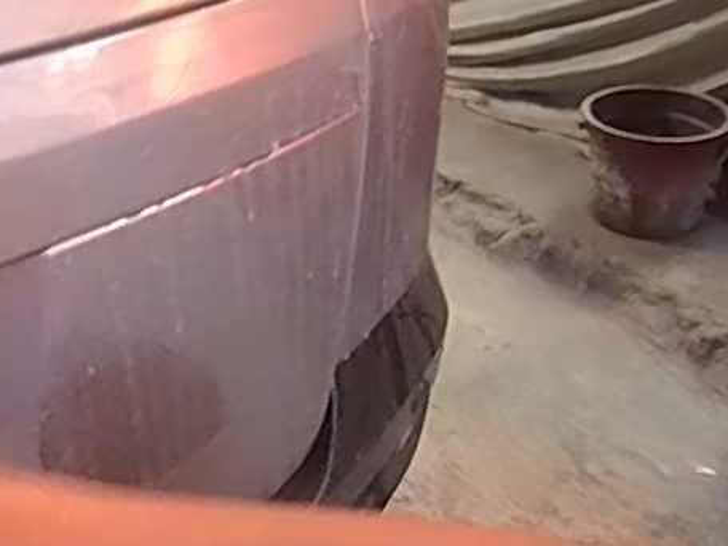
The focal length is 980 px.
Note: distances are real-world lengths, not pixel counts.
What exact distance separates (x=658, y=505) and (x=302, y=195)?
0.955 meters

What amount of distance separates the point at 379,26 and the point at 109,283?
0.714 ft

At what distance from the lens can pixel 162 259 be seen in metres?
0.433

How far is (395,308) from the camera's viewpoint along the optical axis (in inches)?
26.15

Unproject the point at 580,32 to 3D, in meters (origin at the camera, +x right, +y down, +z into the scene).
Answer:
(0.455, -0.506, 2.063)

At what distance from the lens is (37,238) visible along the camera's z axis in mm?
389

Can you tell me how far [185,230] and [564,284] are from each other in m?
1.442

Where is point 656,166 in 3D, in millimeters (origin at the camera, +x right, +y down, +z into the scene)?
(504, -183, 1686)

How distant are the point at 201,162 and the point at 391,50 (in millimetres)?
161

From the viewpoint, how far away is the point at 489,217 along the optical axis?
6.127ft

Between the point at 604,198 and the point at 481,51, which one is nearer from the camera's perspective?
the point at 604,198

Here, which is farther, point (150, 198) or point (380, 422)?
point (380, 422)

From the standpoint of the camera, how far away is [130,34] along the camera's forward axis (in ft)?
1.305

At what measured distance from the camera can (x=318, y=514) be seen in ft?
1.109

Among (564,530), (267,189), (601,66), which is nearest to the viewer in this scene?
(267,189)

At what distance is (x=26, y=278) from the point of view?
392mm

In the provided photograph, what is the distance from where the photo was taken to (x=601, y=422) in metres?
1.423

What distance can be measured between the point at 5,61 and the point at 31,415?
0.482 ft

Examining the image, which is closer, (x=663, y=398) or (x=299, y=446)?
(x=299, y=446)

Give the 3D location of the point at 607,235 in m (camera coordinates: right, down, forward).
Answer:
(0.439, -0.068, 1.768)

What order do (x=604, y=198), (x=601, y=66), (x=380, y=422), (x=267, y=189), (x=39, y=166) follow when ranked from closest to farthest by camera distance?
(x=39, y=166), (x=267, y=189), (x=380, y=422), (x=604, y=198), (x=601, y=66)

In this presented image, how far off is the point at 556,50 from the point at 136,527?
6.418 ft

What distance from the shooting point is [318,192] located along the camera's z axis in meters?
0.517
